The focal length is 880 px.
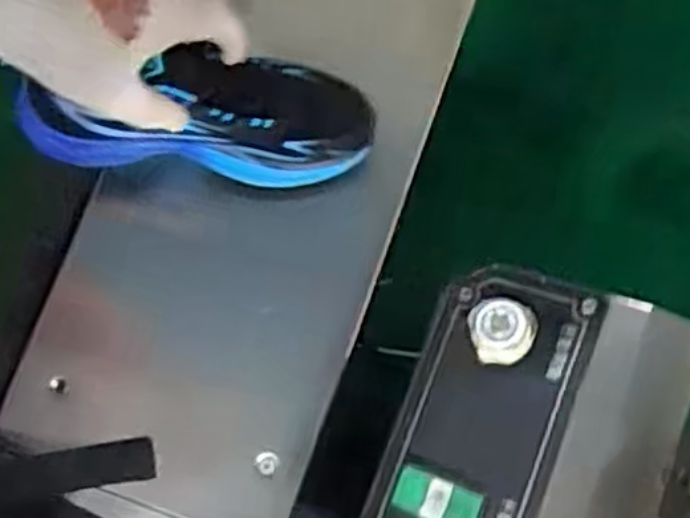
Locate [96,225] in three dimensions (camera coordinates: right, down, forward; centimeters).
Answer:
(-24.4, -3.3, 85.7)

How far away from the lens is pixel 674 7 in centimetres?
140.9

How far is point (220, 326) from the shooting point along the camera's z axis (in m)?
0.84

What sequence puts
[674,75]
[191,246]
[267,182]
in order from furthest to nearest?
1. [674,75]
2. [191,246]
3. [267,182]

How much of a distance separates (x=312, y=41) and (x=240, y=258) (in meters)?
0.22

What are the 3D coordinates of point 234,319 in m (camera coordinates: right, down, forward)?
(-0.106, 0.058, 0.840)

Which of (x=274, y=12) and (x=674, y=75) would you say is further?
(x=674, y=75)

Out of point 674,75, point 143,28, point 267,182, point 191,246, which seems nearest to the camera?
point 143,28

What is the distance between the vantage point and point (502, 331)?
1.740ft

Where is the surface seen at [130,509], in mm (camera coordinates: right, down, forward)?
(-162, 189, 661)

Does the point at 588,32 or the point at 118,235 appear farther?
the point at 588,32

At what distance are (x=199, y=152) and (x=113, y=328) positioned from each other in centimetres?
28.2

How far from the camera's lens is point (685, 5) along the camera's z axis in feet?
4.62

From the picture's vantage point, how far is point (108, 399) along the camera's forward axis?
0.86 metres

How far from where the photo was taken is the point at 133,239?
0.86m

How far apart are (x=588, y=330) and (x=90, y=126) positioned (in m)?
0.36

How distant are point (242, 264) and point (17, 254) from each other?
205mm

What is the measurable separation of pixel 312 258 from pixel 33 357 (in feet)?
0.98

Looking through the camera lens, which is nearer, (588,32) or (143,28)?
(143,28)

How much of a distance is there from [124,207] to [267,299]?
0.17m

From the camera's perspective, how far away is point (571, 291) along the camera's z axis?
54.4cm

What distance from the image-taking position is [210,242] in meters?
0.84

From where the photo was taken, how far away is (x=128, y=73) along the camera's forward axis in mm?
544
